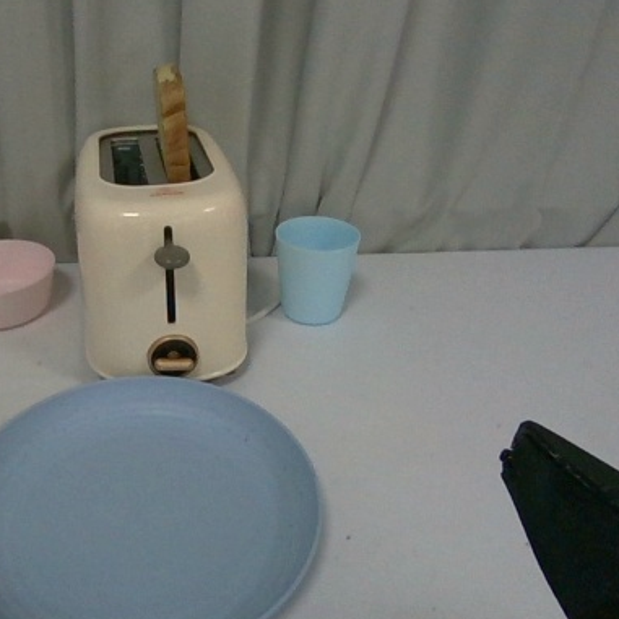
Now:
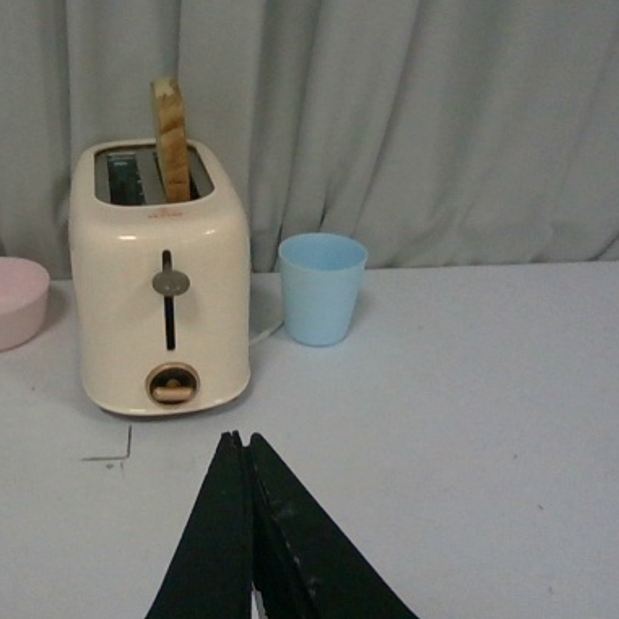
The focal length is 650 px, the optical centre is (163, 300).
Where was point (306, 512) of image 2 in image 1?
on the gripper
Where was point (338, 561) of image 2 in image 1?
on the gripper
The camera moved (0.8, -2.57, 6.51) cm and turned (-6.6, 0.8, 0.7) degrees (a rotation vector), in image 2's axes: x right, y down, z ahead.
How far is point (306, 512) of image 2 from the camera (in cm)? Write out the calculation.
Same point in image 1: it moves with the camera, so can't triangulate
Depth ~ 7.9 cm
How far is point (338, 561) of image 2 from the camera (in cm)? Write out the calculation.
Same point in image 1: it moves with the camera, so can't triangulate
Depth ~ 7.0 cm
